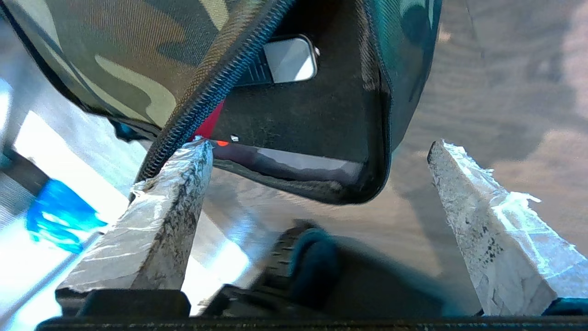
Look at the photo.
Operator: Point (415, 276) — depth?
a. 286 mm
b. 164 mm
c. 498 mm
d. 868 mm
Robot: c. 498 mm
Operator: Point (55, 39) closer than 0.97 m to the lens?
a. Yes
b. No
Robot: a. Yes
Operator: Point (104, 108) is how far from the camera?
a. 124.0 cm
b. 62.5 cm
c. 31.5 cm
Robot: b. 62.5 cm
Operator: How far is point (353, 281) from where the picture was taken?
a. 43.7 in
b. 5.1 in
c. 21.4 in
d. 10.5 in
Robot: c. 21.4 in
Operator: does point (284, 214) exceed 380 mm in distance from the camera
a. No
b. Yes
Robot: b. Yes
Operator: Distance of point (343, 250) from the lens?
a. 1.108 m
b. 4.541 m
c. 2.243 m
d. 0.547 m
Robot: d. 0.547 m
